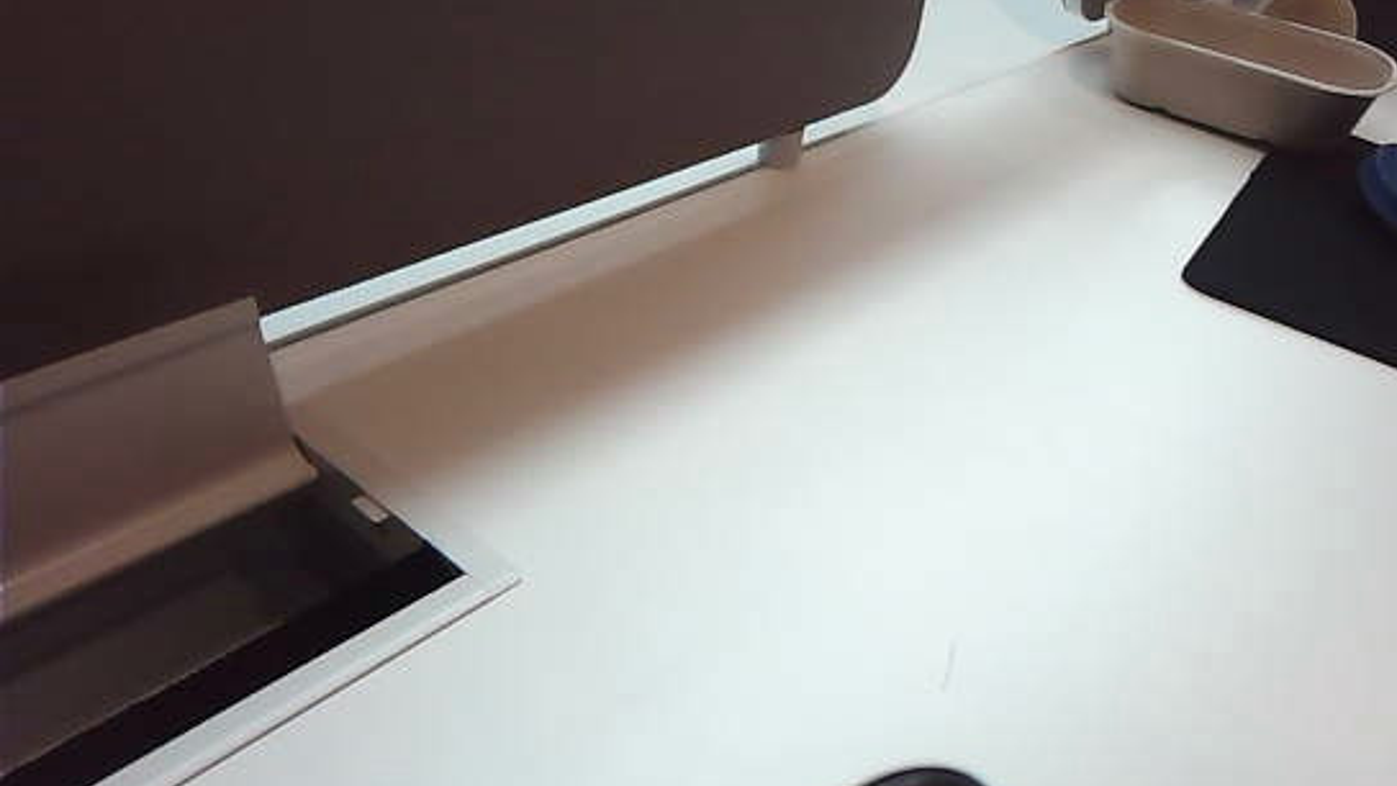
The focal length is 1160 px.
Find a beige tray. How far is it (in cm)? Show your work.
Location: (1208, 62)
Endpoints: (1112, 38), (1368, 105)
Apparent size = √((1368 - 1112)² + (105 - 38)²) = 265 px
Physical size ≈ 16.7 cm
Depth = focal length × physical size / apparent size = 1160 × 16.7 / 265 = 73.1 cm
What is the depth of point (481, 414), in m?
0.438
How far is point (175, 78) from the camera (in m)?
0.348
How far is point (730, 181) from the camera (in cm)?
61.6
